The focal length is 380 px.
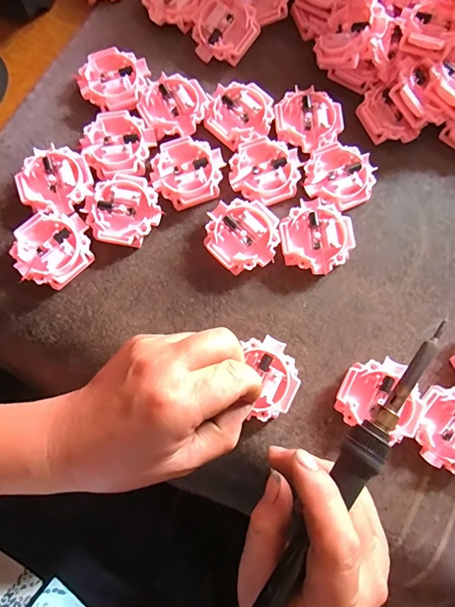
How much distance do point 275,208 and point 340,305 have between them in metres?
0.089

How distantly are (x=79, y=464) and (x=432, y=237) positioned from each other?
0.290 m

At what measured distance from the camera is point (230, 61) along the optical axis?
31.8 cm

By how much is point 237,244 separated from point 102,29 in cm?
23.2

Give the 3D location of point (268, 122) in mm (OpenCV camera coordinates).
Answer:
(32, -142, 297)

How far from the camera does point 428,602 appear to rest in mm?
257

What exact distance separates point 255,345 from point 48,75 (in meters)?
0.281

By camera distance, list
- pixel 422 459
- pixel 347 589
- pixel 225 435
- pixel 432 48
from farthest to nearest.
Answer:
pixel 432 48, pixel 422 459, pixel 225 435, pixel 347 589

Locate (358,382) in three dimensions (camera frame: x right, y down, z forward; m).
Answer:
(0.089, 0.054, 0.257)

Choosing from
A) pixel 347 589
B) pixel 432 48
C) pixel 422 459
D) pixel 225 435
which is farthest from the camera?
pixel 432 48

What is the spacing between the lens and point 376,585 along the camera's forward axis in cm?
18.8

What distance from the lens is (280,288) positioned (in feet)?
0.920

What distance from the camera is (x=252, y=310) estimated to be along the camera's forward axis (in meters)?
0.277

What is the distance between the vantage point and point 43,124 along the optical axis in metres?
0.303

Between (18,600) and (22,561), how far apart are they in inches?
1.20

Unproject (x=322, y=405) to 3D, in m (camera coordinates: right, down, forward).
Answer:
(0.066, 0.071, 0.265)

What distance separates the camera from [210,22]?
311 millimetres

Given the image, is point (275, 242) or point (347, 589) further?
point (275, 242)

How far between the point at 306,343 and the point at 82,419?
0.155 m

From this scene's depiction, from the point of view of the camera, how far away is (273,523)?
7.99 inches

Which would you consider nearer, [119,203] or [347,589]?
[347,589]

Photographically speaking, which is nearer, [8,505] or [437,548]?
[437,548]

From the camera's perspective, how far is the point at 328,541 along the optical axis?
0.170 meters
